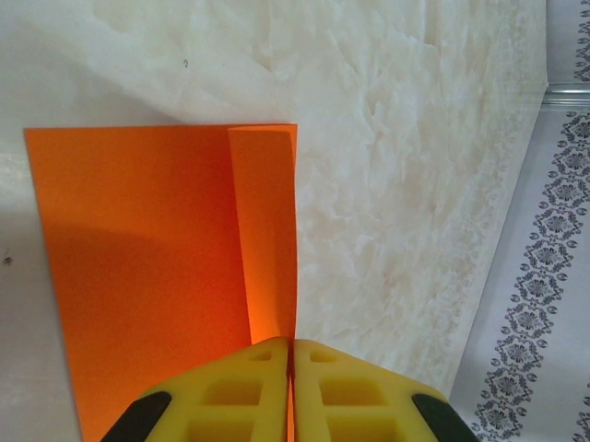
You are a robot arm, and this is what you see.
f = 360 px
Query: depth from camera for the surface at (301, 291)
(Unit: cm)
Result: It's 19.1 cm away.
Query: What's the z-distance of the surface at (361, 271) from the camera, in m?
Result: The depth is 0.241 m.
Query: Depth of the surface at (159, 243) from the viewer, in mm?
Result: Around 117 mm.
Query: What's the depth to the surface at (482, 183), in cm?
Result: Looks like 44.2 cm.
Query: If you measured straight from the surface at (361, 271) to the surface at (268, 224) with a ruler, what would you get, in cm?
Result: I'd say 14.1 cm.
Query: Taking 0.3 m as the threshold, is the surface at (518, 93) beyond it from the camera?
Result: Yes.
